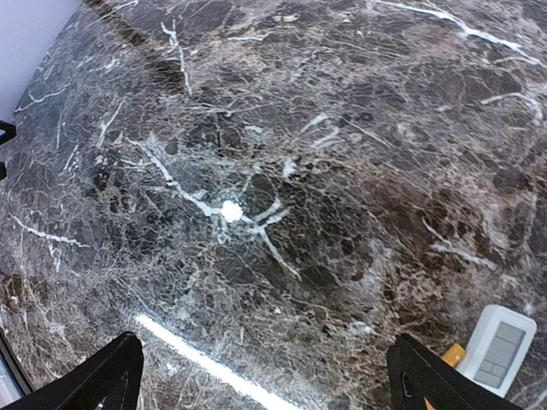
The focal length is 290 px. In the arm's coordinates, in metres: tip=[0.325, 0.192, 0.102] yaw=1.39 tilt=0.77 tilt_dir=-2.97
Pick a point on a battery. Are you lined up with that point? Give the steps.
Battery: at (453, 354)
Where the gripper would land if it went straight down: (312, 322)
Error right in the image ≈ 0.089 m
Error up in the image ≈ -0.024 m
Image right, in the arm's axes = (cos(yaw), sin(yaw)) = (cos(1.39), sin(1.39)) = (0.180, 0.984)
Image up, in the arm's axes = (-sin(yaw), cos(yaw)) = (-0.984, 0.180)
Move = error right * image right + error up * image up = 0.089 * (0.180, 0.984) + (-0.024) * (-0.984, 0.180) = (0.040, 0.083) m
Goal = tip + move = (0.325, 0.192) + (0.040, 0.083) = (0.365, 0.275) m
Length of the move = sqrt(0.040^2 + 0.083^2) = 0.092 m
Lined up (within 0.02 m)? 0.092 >= 0.02, so no
